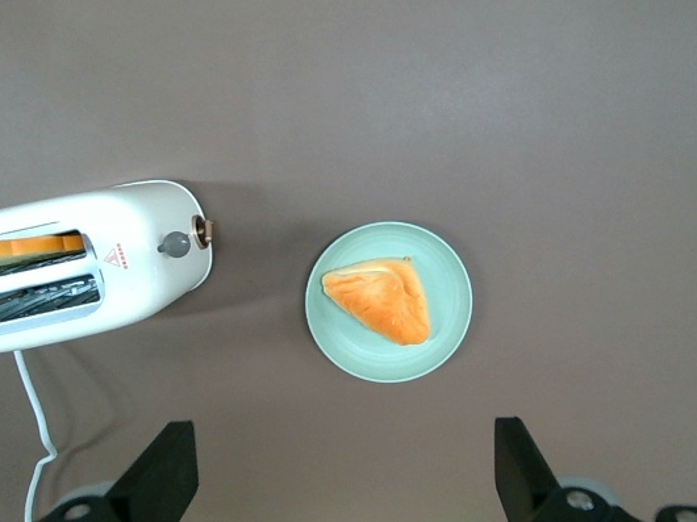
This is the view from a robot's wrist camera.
Prompt: How far into the scene is the toaster button at 175,243, counting from the camera?
A) 0.220 m B) 0.473 m
Response: B)

Prompt: how far away is the toaster button at 175,243 from the spot at 672,332
A) 0.400 m B) 0.601 m
Response: B)

Prompt: What distance separates the spot at 496,506 from the camera?
A) 1.118 m B) 0.680 m
Response: B)

